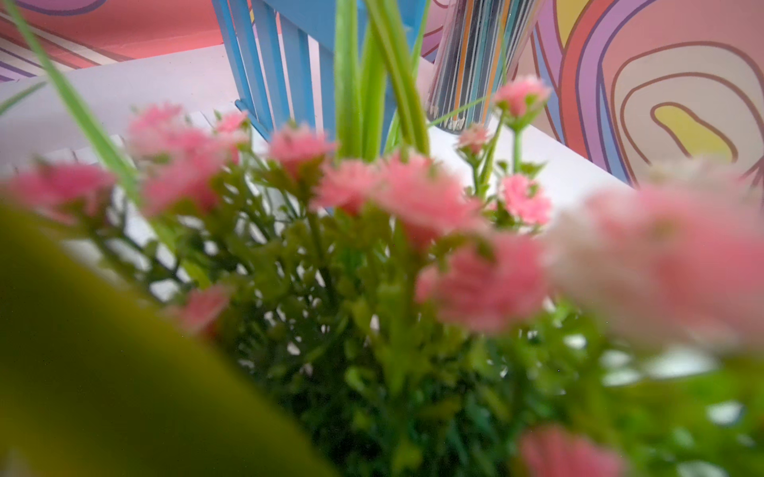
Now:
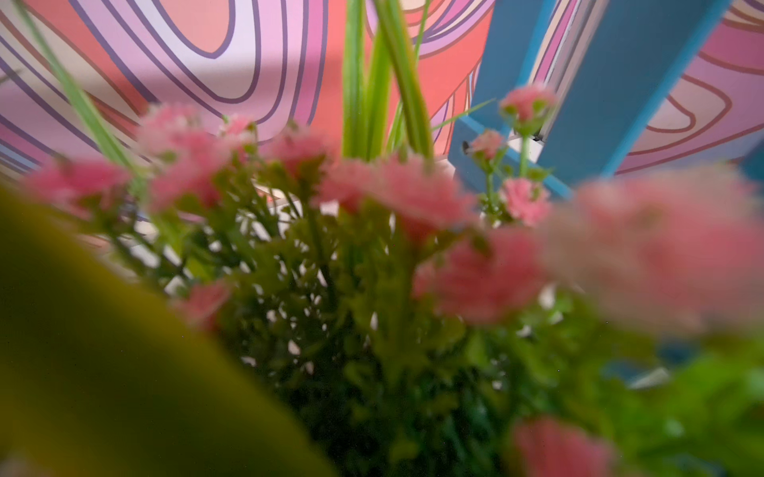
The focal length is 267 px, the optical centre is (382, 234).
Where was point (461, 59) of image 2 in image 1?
out of view
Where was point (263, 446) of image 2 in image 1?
on the gripper
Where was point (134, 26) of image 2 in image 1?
out of view
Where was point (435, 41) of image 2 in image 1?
out of view
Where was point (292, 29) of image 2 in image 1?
out of view
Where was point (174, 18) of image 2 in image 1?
out of view
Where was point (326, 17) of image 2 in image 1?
out of view
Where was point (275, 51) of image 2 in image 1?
out of view
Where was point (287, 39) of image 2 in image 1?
out of view
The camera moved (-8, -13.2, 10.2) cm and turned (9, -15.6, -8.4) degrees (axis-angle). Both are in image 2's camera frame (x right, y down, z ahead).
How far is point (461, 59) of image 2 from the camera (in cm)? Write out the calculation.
Match in image 1: out of view, so can't triangulate
Depth by eye ≈ 33.1 cm
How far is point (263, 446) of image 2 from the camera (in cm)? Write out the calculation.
Match in image 1: it moves with the camera, so can't triangulate
Depth by eye ≈ 5.0 cm
